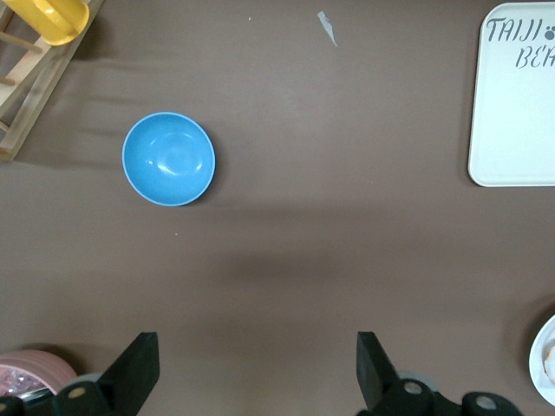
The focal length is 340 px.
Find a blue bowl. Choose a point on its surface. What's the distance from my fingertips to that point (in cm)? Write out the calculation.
Where the fingertips would meet: pixel (259, 338), depth ≈ 16.4 cm
Blue bowl: pixel (168, 158), depth ≈ 52.5 cm
Ahead = object depth - fingertip depth = 52.5 - 16.4 = 36.1 cm
Right of the fingertips ≈ -16.5 cm
Down from the fingertips ≈ -14.6 cm
Total distance = √(ahead² + right² + down²) = √(36.1² + (-16.5)² + (-14.6)²) = 42.3 cm
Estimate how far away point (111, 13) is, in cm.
50.0
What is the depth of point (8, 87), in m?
0.457
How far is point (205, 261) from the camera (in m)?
0.568
